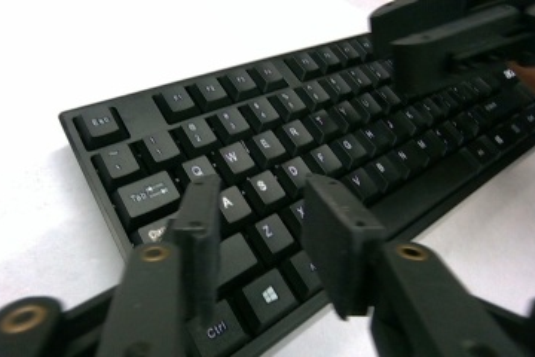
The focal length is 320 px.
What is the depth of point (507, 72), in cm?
25.5
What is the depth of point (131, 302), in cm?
5.5
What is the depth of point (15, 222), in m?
0.133
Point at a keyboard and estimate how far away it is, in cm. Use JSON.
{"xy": [296, 115], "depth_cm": 17.3}
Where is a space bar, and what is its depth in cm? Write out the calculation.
Location: (399, 210)
Endpoints: (416, 178), (434, 205)
Size in the image = √((434 − 416)² + (205 − 178)²) = 32 px
Actual size ≈ 1.6 cm
Depth = focal length × actual size ÷ size in the image = 320 × 1.6 ÷ 32 = 16.0 cm
